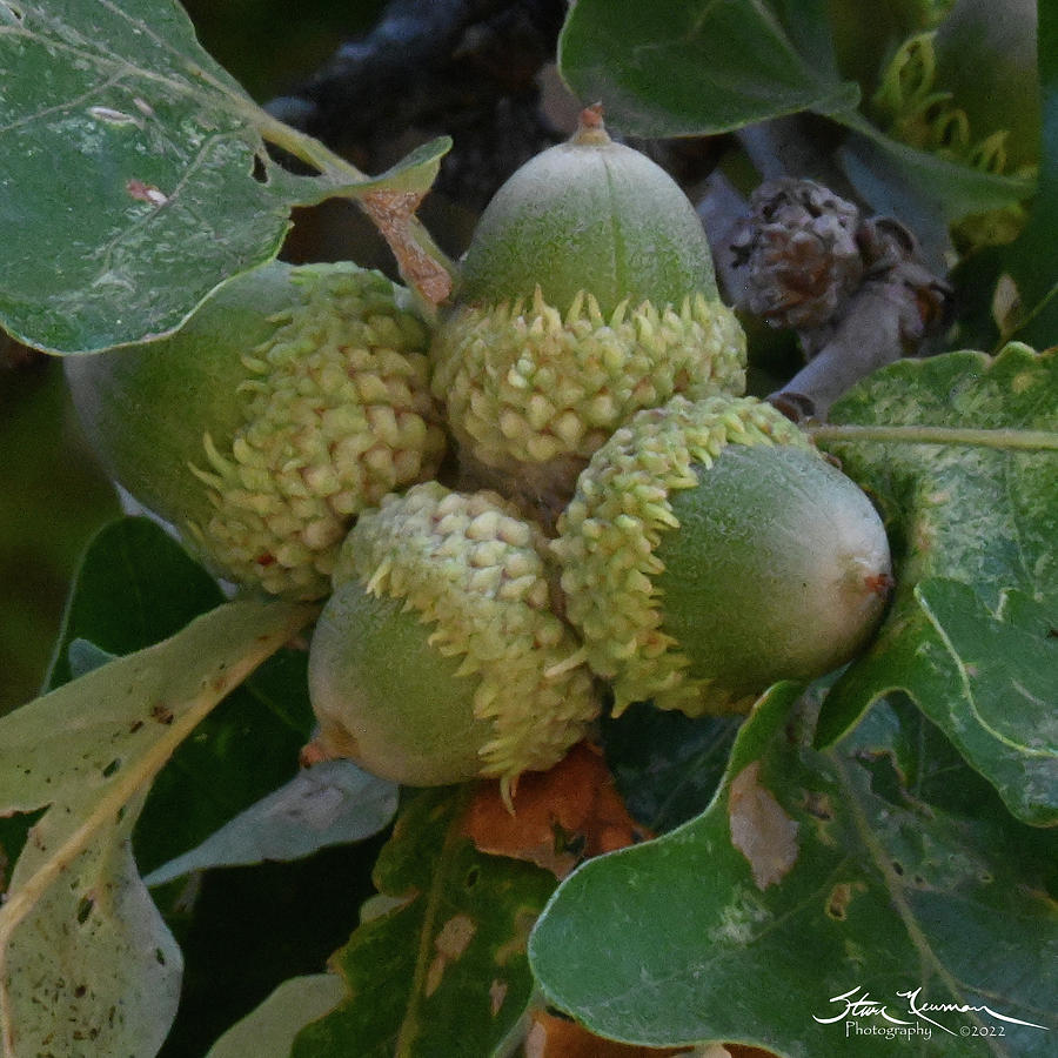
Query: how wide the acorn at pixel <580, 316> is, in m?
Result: About 0.021 m
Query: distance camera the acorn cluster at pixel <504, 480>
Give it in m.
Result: About 0.149 m
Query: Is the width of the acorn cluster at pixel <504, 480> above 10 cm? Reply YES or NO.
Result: NO
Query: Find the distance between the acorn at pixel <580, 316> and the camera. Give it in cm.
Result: About 14.1 cm
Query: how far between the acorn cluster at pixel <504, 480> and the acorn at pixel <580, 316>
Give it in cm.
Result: About 1.4 cm
